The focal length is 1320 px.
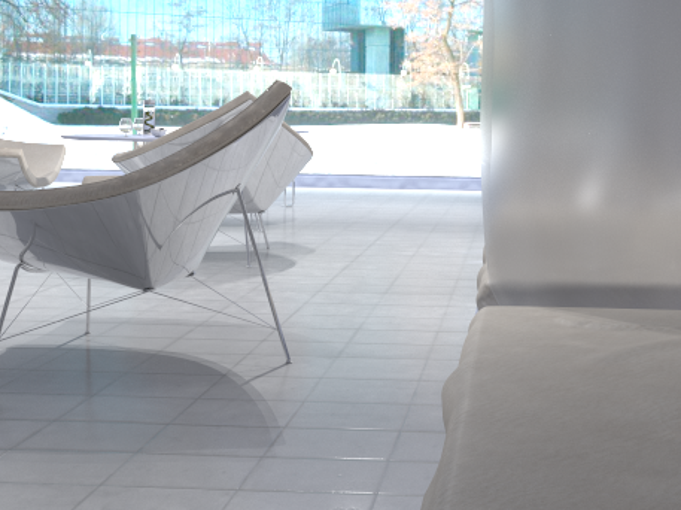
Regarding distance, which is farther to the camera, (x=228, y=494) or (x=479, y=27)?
(x=479, y=27)

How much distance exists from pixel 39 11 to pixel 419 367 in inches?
432

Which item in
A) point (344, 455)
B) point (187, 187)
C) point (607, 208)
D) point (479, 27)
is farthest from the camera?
point (479, 27)

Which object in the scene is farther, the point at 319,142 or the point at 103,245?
the point at 319,142

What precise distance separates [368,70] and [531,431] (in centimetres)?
1225

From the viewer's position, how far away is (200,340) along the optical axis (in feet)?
12.9

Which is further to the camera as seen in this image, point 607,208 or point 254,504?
point 254,504

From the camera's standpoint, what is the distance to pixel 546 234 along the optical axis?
2006 mm

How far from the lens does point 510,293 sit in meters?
2.01

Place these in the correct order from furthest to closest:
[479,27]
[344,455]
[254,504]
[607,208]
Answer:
[479,27] > [344,455] > [254,504] > [607,208]

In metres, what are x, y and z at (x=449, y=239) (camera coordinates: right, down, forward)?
(0.59, -0.08, 7.10)

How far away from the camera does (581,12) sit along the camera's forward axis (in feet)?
6.64

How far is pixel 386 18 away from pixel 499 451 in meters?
12.3

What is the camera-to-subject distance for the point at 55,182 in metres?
12.0

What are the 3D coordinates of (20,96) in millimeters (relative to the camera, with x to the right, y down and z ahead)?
(-3262, -1628, 13752)

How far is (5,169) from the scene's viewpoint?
669 cm

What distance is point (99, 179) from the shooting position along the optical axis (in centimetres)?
407

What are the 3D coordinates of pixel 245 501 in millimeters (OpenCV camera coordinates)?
(-163, 427, 2331)

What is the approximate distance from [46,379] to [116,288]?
170cm

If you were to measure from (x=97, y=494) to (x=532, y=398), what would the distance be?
4.21 ft

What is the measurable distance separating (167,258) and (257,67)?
10.1 meters

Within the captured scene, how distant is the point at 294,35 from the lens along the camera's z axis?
1330cm

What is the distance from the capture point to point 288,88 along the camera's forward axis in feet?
11.5
